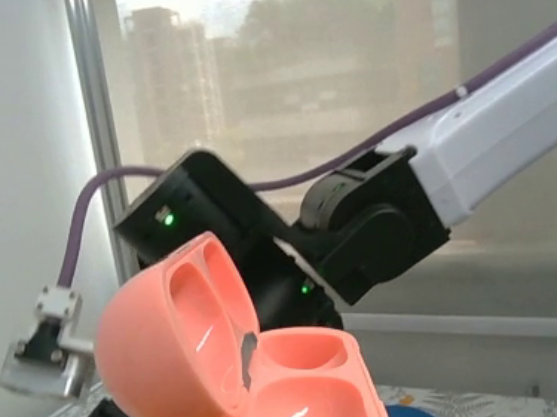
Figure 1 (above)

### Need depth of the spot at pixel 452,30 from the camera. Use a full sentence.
The spot at pixel 452,30 is at a depth of 0.79 m.

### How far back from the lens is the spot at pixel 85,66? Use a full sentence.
In this image, the depth of the spot at pixel 85,66 is roughly 0.96 m.

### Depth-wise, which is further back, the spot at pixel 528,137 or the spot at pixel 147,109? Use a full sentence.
Between the spot at pixel 147,109 and the spot at pixel 528,137, the one that lies farther from the camera is the spot at pixel 147,109.

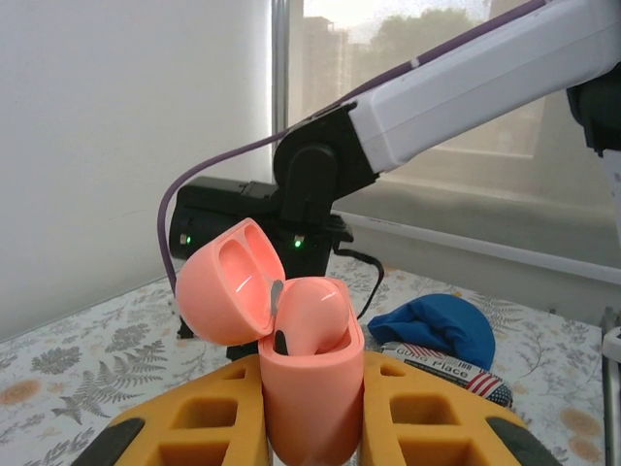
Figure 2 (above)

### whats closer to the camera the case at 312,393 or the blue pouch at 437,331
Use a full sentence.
The nearer to the camera, of the case at 312,393 and the blue pouch at 437,331, is the case.

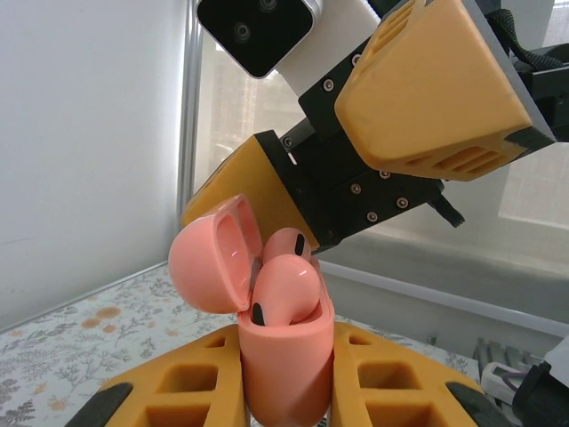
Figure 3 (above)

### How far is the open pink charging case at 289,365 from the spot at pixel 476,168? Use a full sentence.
Taking depth into account, the open pink charging case at 289,365 and the spot at pixel 476,168 are 0.07 m apart.

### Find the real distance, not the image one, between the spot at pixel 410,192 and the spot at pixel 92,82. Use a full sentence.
A string stretched from the spot at pixel 410,192 to the spot at pixel 92,82 would measure 0.70 m.

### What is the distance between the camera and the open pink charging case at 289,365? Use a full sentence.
The depth of the open pink charging case at 289,365 is 0.07 m.

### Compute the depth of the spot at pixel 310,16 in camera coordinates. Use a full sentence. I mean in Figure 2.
Relative to the camera, the spot at pixel 310,16 sits at a depth of 0.88 m.

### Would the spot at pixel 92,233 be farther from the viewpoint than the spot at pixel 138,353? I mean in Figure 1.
yep

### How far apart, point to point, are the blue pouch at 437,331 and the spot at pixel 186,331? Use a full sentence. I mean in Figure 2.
distance from the blue pouch at 437,331 to the spot at pixel 186,331 is roughly 0.34 m

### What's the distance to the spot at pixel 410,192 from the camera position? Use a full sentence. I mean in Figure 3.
The camera is separated from the spot at pixel 410,192 by 0.15 m.

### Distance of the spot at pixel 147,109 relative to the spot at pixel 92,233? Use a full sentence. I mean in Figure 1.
The segment joining the spot at pixel 92,233 and the spot at pixel 147,109 has a length of 0.23 m.

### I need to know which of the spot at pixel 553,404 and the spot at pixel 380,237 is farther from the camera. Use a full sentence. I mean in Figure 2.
From the camera's viewpoint, the farther of the spot at pixel 553,404 and the spot at pixel 380,237 is the spot at pixel 380,237.

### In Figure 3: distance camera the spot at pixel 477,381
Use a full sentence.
Along the camera's viewing axis, the spot at pixel 477,381 is 0.57 m out.

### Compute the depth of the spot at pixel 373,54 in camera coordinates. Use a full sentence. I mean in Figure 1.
From the lens, the spot at pixel 373,54 is about 0.83 m away.

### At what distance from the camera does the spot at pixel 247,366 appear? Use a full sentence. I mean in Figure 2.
The range from the camera to the spot at pixel 247,366 is 0.08 m.

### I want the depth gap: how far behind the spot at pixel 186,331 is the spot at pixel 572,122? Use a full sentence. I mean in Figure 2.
The distance from the camera to the spot at pixel 572,122 exceeds that to the spot at pixel 186,331 by 0.29 m.

